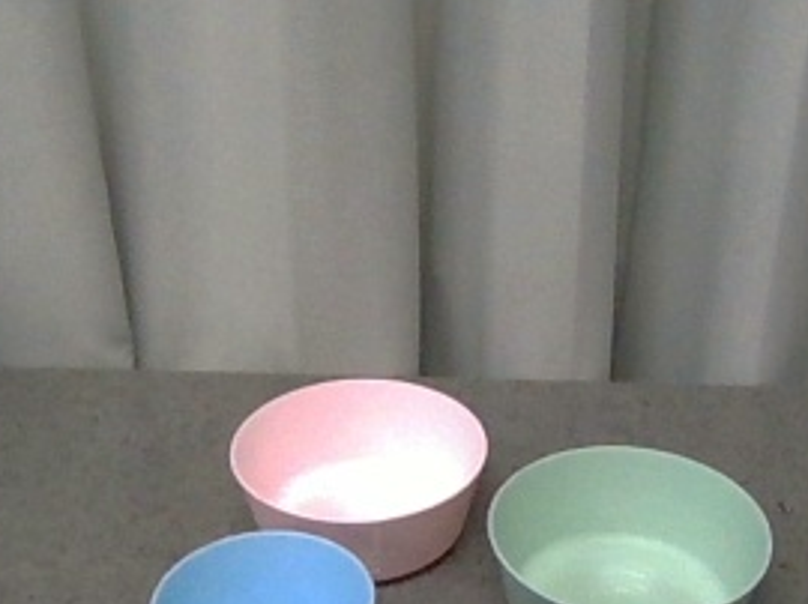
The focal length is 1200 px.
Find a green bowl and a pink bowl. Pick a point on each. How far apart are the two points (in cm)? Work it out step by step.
Green bowl: pixel (635, 551), depth ≈ 55.1 cm
Pink bowl: pixel (369, 467), depth ≈ 60.8 cm
Difference in the image plane ≈ 13.1 cm
Depth difference = 60.8 − 55.1 = 5.7 cm
Distance = √(difference in the image plane² + depth difference²) = √(13.1² + 5.7²) = 14.3 cm
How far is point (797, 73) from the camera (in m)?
0.618
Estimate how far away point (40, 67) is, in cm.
60.8
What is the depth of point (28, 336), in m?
0.708
